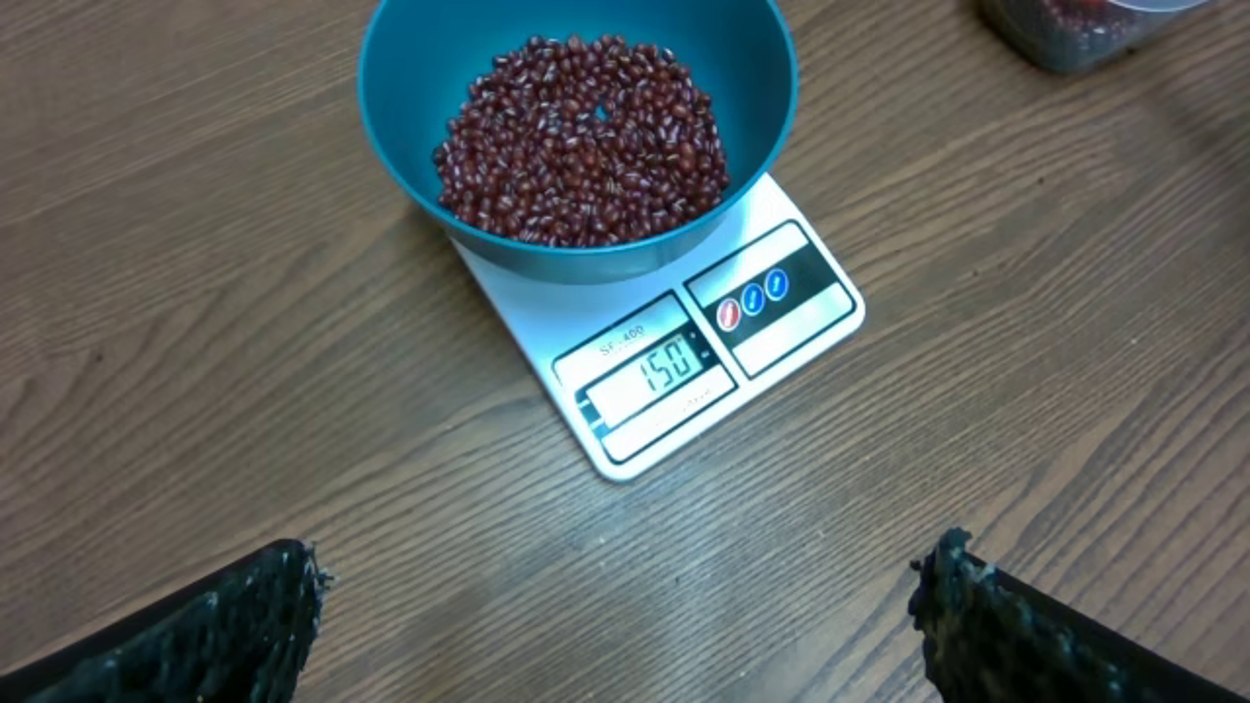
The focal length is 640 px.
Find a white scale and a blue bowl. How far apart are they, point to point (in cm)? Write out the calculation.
White scale: pixel (657, 348), depth ≈ 29.1 cm
Blue bowl: pixel (432, 40), depth ≈ 27.1 cm
Offset in the image plane ≈ 16.4 cm
Depth offset = 29.1 - 27.1 = 2.0 cm
Total distance = √(offset in the image plane² + depth offset²) = √(16.4² + 2.0²) = 16.5 cm
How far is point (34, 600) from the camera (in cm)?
26.5
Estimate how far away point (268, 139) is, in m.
0.35
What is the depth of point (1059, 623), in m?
0.07
